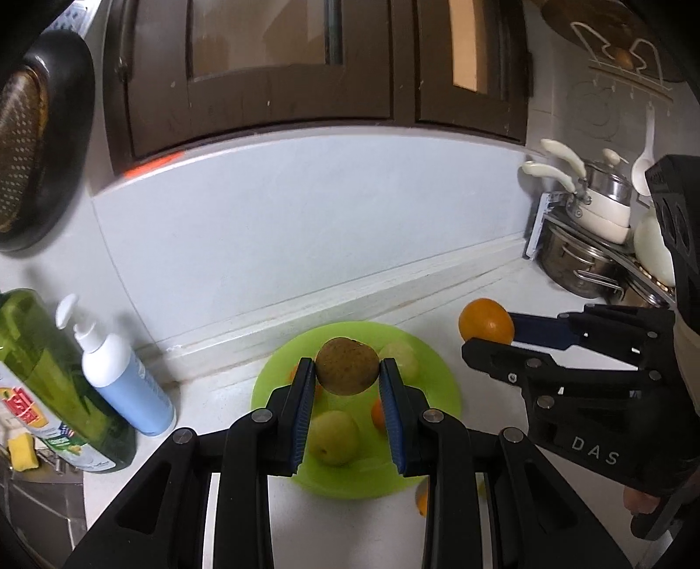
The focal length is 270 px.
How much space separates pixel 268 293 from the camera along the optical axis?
304 mm

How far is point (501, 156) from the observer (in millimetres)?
349

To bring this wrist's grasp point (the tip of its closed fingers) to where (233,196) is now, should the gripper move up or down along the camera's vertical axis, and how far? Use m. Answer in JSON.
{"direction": "up", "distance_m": 0.130}

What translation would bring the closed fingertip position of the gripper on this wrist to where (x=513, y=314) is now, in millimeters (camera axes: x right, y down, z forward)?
(102, -24, 11)

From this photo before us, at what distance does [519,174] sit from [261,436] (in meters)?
0.554

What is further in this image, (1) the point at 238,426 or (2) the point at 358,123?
(2) the point at 358,123

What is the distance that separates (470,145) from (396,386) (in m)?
0.367

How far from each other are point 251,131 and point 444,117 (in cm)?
29.7

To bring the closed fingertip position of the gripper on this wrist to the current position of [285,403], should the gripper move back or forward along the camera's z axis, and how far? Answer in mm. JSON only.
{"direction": "back", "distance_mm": 44}

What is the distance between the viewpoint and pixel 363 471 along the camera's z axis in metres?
0.204

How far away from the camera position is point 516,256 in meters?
0.512

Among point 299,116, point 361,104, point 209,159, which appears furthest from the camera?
point 361,104

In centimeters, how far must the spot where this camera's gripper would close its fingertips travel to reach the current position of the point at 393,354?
14.8

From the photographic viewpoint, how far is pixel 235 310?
0.963 ft

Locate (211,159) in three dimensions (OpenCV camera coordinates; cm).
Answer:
(-12.1, -12.3, 19.5)

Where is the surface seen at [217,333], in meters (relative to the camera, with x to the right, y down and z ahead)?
(-0.156, 0.043, 0.294)

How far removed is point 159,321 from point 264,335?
0.130 meters

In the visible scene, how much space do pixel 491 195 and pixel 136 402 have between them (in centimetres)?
56.3

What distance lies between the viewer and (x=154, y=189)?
0.181 metres

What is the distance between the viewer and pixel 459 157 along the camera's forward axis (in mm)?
315

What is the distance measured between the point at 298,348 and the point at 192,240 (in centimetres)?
17.3

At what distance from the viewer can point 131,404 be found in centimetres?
17.8

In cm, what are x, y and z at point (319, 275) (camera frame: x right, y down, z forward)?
(-3.4, -2.7, 32.3)

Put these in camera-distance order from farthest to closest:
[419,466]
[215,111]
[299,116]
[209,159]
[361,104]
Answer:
[361,104] → [299,116] → [215,111] → [209,159] → [419,466]

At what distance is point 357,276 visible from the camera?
1.155 ft

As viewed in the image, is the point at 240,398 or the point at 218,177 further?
the point at 240,398

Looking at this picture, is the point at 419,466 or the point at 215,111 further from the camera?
the point at 215,111
